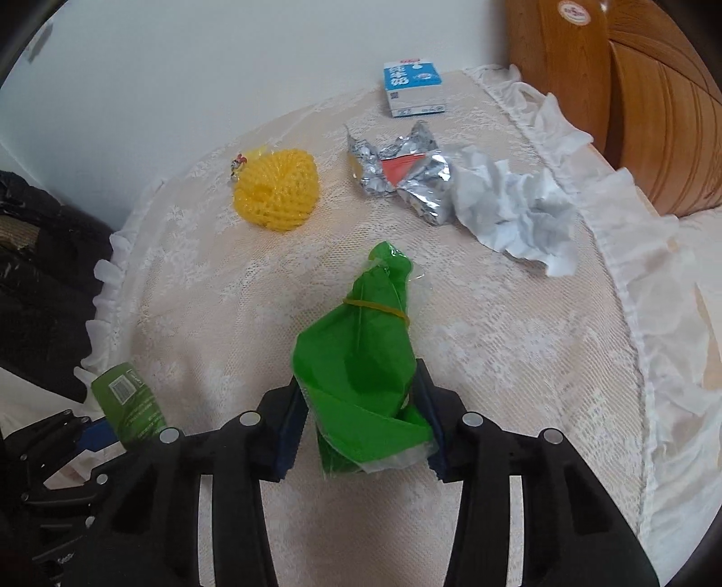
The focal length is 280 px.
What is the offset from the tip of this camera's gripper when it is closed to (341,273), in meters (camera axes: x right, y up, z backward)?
(-0.014, 0.053, -0.067)

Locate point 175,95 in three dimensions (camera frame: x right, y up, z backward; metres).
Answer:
(-0.279, 0.305, -0.264)

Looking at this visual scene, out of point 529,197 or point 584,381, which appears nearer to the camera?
point 584,381

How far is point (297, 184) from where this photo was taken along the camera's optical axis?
0.666 feet

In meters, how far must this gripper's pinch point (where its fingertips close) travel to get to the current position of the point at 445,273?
0.087

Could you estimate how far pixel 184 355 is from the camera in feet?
0.684

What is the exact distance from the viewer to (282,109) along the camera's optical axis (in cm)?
33.7

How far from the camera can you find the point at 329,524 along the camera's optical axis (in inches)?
4.87

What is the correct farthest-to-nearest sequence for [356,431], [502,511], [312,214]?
[312,214] > [356,431] > [502,511]

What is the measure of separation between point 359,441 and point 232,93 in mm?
448

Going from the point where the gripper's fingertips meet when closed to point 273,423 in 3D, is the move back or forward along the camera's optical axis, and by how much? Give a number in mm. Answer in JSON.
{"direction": "back", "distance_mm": 52}

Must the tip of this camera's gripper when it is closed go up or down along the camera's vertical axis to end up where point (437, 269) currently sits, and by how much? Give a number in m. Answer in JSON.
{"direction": "up", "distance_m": 0.055}

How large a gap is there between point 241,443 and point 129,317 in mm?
325

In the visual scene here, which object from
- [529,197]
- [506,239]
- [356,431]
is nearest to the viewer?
[356,431]

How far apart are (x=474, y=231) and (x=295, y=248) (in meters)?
0.139

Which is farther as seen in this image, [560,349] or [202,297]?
[202,297]

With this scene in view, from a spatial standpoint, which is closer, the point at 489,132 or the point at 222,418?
the point at 222,418

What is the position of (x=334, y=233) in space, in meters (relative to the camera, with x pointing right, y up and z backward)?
(-0.020, 0.050, -0.215)

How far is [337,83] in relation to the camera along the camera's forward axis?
0.313 m

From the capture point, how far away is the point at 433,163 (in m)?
0.172

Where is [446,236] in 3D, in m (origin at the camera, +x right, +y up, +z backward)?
(0.060, 0.043, -0.186)

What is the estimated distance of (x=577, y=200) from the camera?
161 millimetres

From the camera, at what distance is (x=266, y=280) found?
215 millimetres

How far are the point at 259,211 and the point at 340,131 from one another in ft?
0.510

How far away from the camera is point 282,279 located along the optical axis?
0.691 ft

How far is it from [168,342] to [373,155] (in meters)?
0.265

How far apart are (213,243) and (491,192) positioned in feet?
0.846
